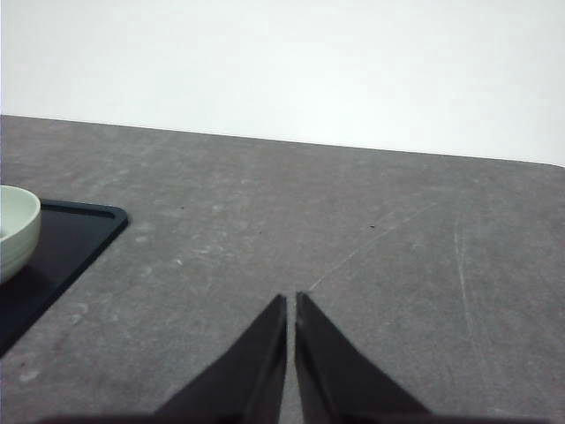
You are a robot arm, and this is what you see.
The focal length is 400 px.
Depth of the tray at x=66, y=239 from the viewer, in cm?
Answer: Approximately 39.5 cm.
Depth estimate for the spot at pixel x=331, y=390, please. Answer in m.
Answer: Approximately 0.073 m.
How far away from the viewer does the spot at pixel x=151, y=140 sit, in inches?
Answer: Approximately 26.9 in.
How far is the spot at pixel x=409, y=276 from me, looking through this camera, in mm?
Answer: Approximately 385 mm.
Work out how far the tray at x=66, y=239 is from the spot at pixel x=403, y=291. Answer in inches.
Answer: Approximately 12.9 in.
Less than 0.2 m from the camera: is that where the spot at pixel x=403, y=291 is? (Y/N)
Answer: N.
